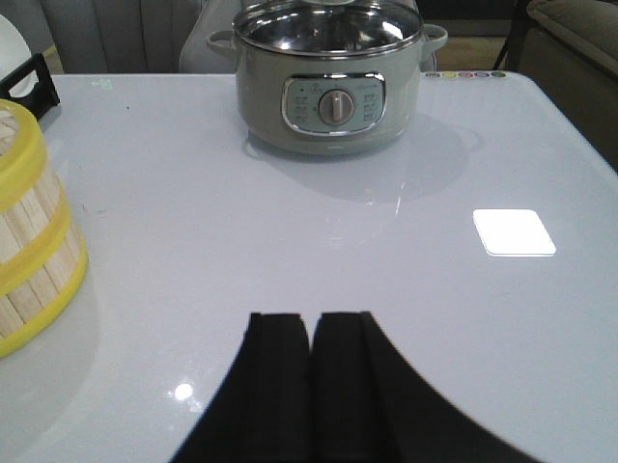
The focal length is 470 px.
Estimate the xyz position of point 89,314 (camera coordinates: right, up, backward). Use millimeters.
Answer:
(-189, -83, -419)

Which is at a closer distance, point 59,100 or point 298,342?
point 298,342

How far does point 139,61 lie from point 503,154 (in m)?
1.190

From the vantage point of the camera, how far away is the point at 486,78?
0.810 metres

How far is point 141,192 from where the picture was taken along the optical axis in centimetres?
56.4

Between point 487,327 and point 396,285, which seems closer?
point 487,327

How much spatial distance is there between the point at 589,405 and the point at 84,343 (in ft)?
1.290

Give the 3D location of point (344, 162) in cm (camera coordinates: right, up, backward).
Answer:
(5.0, 7.5, -61.1)

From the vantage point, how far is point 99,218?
52.5 centimetres

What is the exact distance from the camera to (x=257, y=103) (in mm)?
584

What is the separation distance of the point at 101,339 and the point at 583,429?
1.224ft

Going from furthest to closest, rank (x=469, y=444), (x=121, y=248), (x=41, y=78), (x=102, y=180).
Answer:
(x=41, y=78) → (x=102, y=180) → (x=121, y=248) → (x=469, y=444)

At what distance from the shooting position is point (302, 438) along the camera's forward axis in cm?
7.7

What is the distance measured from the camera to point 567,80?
133.8 centimetres

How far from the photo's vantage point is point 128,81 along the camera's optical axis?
81.5cm

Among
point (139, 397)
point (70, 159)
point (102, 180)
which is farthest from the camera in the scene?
point (70, 159)

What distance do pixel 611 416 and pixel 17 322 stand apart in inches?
17.94

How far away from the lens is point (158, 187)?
0.571m

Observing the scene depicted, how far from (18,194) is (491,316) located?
39.0cm

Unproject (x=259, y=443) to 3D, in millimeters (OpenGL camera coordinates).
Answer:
(-7, -34, -74)

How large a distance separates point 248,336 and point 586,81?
1423 mm

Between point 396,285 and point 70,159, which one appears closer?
point 396,285

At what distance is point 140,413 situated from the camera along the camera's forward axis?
1.140 feet
